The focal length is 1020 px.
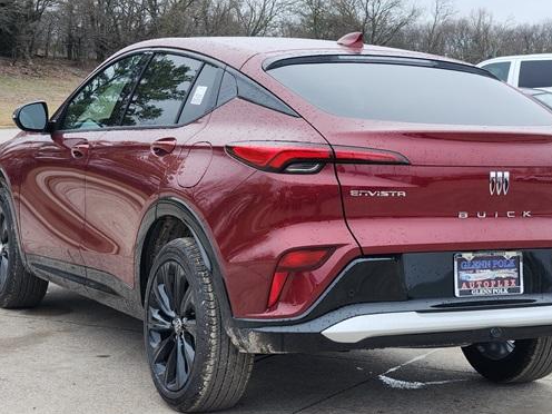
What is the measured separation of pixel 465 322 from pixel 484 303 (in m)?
0.13

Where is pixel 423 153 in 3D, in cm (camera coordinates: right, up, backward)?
(56, 21, -386)

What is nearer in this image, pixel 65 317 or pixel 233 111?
pixel 233 111

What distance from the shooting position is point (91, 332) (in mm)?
5838

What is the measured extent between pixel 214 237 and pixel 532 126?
1.42 meters

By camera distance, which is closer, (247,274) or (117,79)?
(247,274)

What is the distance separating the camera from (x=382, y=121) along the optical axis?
3955mm

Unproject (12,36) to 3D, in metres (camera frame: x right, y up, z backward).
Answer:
(-13.89, 9.02, -54.16)

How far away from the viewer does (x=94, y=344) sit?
554cm

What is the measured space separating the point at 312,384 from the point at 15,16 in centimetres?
5262

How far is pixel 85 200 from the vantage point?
207 inches

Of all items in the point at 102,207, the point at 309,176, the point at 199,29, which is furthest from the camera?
the point at 199,29

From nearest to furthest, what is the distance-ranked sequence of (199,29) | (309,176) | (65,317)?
(309,176), (65,317), (199,29)

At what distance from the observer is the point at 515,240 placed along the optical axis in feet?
13.0

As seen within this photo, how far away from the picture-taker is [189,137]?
4332 mm

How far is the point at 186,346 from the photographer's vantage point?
423 cm

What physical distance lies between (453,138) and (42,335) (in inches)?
112

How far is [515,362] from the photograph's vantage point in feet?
15.8

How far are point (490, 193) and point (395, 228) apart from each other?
0.44 metres

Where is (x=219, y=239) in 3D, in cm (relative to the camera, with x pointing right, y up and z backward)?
(-22, -13, -396)

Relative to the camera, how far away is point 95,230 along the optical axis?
5161 mm

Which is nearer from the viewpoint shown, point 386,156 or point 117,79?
point 386,156

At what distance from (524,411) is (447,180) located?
1230 millimetres
